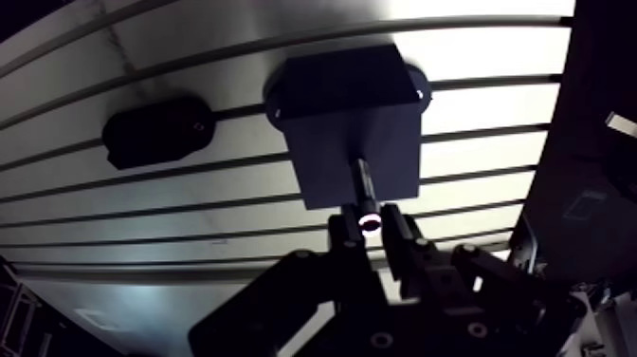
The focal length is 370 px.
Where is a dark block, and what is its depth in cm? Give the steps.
Position in the image: (346, 103)
Edge pixels: (283, 135), (420, 118)
Size in pixels = sqrt((420 - 283)^2 + (135 - 118)^2) = 138 px
True size ≈ 7.3 cm
Depth = focal length * true size / size in pixels = 370 * 7.3 / 138 = 19.6 cm
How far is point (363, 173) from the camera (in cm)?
19.2
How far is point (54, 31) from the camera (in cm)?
20.8
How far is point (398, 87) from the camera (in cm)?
18.8
